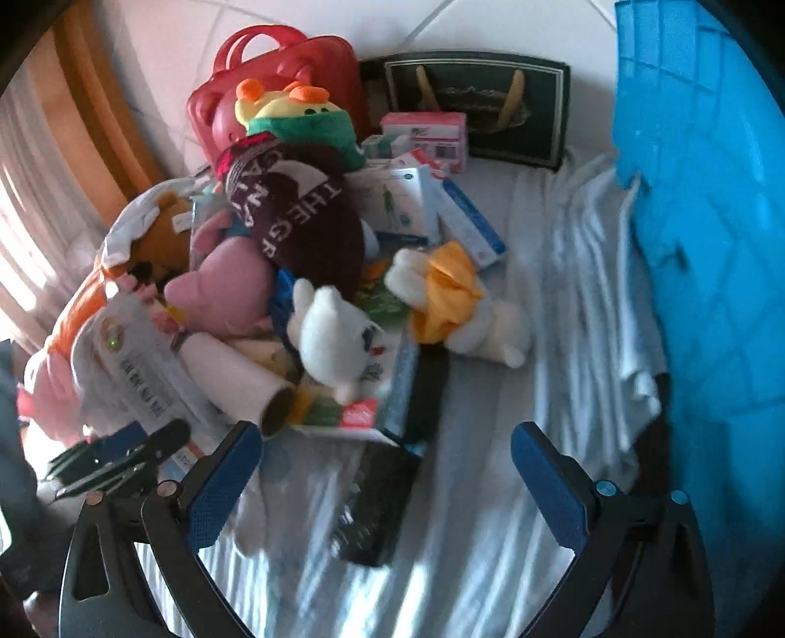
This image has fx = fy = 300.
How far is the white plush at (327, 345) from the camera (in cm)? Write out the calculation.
Physical span ≈ 5.3 cm
Edge pixels: (321, 383), (336, 290)
Span in pixels = √((336 - 321)² + (383 - 290)²) = 94 px
Depth = focal length · physical span / span in pixels = 300 · 5.3 / 94 = 16.9 cm
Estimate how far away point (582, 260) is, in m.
0.232
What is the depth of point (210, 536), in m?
0.062
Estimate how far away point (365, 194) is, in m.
0.260
